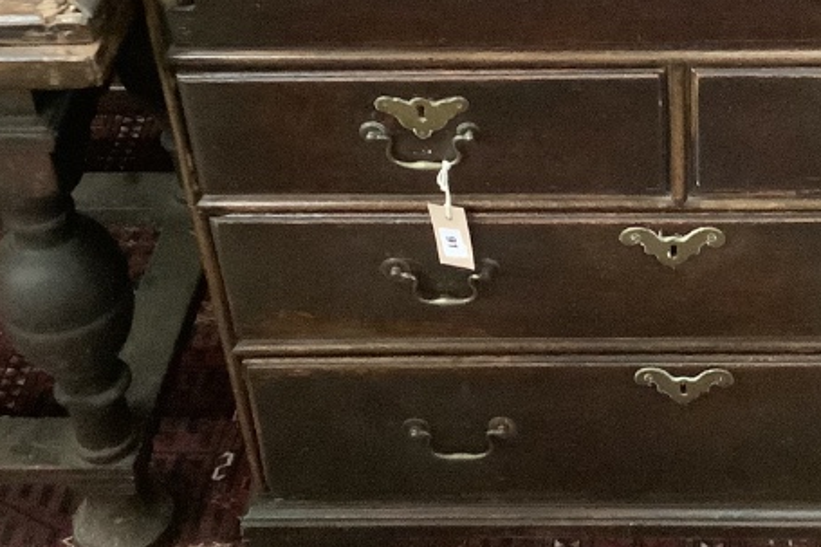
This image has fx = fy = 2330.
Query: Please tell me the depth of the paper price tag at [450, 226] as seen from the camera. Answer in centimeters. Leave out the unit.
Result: 213.6
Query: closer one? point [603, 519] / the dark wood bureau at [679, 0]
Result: dark wood bureau at [679, 0]
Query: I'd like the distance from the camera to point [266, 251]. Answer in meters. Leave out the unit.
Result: 2.160
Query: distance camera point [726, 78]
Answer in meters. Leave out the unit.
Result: 2.056
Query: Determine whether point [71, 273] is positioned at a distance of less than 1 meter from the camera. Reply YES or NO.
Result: NO
